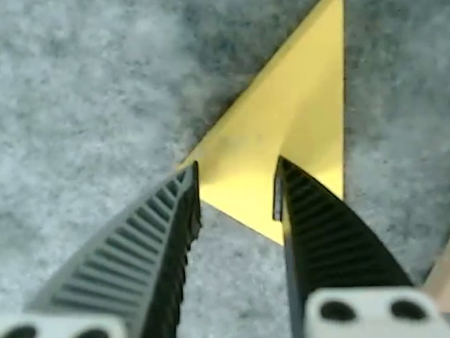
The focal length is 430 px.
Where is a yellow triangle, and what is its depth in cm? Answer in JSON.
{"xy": [290, 106], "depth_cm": 12.9}
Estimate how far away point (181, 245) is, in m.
0.104
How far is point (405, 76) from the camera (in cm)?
12.7
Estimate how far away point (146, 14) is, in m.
0.117
